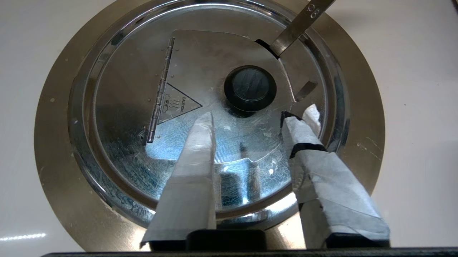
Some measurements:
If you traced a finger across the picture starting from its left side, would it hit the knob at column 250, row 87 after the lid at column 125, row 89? yes
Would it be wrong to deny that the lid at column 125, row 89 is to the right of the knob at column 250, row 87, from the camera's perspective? no
